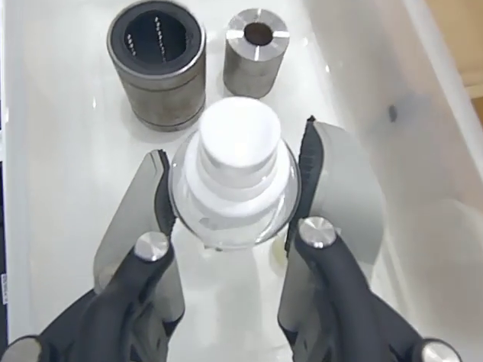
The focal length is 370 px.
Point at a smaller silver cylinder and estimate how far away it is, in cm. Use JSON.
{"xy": [253, 58], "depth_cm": 21.0}
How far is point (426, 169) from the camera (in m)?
0.181
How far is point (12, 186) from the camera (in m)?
0.135
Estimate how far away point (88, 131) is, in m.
0.243
